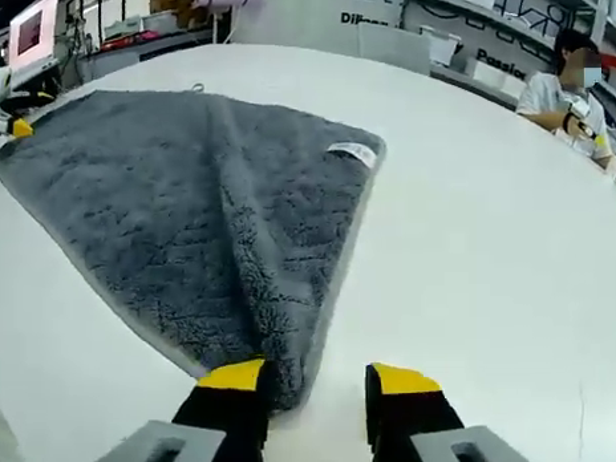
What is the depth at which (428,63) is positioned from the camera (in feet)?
2.247

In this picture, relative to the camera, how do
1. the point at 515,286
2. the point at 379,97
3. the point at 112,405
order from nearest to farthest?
the point at 112,405
the point at 515,286
the point at 379,97

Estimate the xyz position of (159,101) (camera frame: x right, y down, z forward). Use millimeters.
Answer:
(-223, -192, 344)

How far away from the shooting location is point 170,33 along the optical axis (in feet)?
5.733

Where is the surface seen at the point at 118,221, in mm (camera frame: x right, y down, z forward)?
(-149, -7, 184)

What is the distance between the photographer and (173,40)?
1.780 meters

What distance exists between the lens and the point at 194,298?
14.5cm

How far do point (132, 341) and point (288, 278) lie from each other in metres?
0.100

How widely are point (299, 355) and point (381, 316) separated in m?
0.051

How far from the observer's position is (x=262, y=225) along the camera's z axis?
176 millimetres

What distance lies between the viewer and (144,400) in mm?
104

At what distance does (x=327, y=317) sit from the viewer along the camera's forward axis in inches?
5.57

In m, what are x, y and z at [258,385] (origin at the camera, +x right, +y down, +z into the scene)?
(-0.017, 0.051, 0.082)

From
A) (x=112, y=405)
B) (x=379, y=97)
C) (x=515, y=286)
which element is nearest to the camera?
(x=112, y=405)

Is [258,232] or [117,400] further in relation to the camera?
[258,232]

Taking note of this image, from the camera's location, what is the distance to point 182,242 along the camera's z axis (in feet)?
0.563

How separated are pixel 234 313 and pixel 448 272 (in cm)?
13.2

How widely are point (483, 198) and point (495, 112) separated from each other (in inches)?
13.36

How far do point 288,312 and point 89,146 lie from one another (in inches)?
13.58

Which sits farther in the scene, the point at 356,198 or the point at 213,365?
the point at 356,198

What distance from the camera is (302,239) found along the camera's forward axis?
0.175m

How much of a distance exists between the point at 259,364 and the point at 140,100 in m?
0.456

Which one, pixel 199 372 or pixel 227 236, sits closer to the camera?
pixel 199 372
